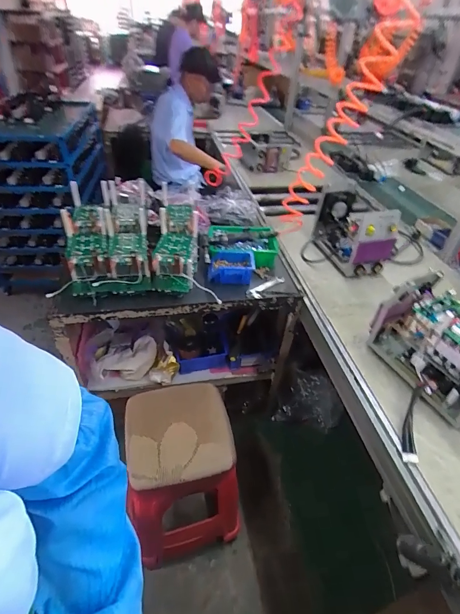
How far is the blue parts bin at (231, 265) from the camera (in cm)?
115.9
